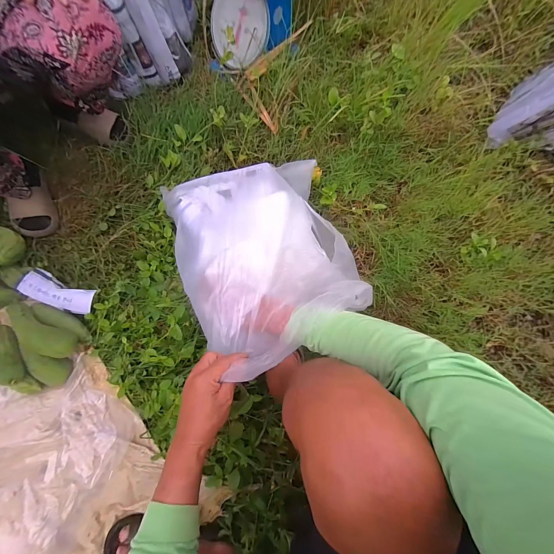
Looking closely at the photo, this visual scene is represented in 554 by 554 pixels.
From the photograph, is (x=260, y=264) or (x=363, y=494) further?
(x=260, y=264)

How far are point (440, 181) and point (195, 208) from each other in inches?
25.60

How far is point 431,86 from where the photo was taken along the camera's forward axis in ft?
2.55

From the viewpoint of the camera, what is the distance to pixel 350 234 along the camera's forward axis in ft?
2.42

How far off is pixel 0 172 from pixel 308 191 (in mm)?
737

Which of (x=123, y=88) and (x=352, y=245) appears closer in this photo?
(x=352, y=245)

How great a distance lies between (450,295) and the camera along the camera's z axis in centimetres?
72.7

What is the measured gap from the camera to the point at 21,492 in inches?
22.03

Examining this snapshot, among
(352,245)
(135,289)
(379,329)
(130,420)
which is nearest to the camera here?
(379,329)

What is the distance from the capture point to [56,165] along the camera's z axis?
78.2 cm

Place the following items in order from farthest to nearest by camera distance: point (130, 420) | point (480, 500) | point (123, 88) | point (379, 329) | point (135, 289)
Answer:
point (123, 88) > point (135, 289) > point (130, 420) > point (379, 329) > point (480, 500)

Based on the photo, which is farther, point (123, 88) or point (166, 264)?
point (123, 88)

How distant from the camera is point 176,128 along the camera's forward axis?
0.72 m

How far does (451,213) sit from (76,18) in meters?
0.92

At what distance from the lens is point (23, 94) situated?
713 mm

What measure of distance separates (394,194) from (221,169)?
49.7 cm

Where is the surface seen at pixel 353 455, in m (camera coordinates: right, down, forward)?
(0.058, 0.137, 0.207)

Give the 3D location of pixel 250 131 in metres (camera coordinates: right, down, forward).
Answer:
(-0.078, -0.429, 0.792)

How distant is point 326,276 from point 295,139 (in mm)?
507

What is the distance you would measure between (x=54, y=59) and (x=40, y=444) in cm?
78.2

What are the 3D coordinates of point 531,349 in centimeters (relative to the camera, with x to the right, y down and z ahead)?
(66.0, 18.8, 70.8)

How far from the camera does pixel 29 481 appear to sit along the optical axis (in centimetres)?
56.5

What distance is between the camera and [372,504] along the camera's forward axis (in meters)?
0.20
